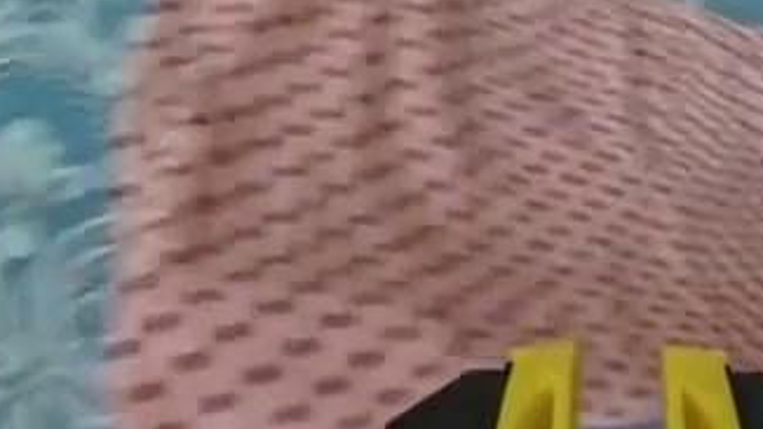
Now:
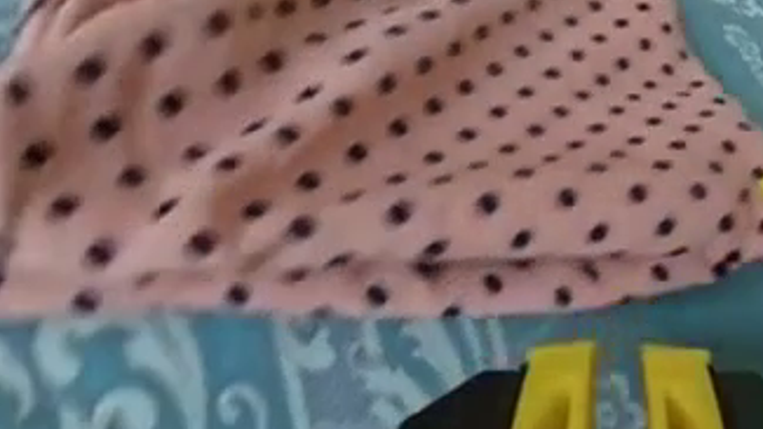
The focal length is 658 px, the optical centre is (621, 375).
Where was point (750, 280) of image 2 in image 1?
hidden
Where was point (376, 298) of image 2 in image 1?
out of view
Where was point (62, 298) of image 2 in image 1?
out of view
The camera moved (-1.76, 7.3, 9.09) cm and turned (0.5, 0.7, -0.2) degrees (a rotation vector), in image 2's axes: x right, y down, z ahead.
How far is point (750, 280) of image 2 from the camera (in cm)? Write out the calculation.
Match in image 1: hidden, so can't triangulate
Depth by eye ~ 43.0 cm
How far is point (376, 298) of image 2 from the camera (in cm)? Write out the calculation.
Match in image 1: out of view, so can't triangulate
Depth by eye ~ 24.0 cm
